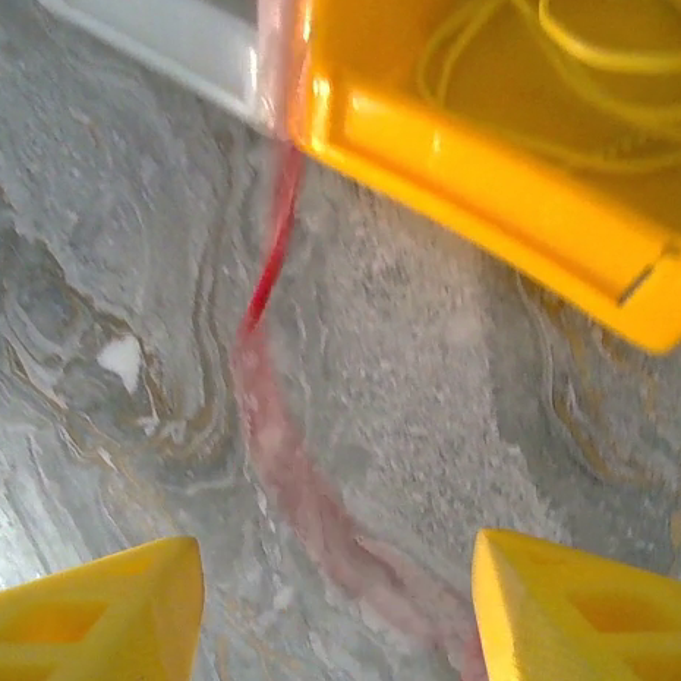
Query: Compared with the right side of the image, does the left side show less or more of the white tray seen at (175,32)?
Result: more
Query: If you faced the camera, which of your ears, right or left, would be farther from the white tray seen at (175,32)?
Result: left
